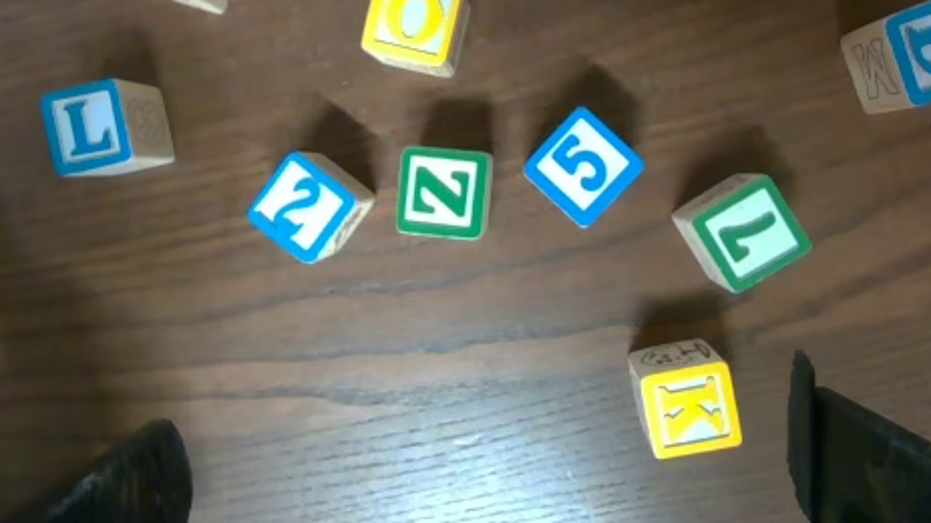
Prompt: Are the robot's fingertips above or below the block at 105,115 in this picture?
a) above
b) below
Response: b) below

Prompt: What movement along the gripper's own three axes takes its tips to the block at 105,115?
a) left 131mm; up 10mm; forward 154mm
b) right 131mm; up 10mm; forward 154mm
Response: a) left 131mm; up 10mm; forward 154mm

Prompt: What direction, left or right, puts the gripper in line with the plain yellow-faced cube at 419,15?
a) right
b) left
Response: b) left

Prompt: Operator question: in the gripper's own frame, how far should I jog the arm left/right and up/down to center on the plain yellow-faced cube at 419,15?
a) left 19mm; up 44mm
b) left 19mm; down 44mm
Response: a) left 19mm; up 44mm

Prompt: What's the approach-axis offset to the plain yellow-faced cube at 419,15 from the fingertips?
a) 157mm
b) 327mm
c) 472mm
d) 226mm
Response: a) 157mm

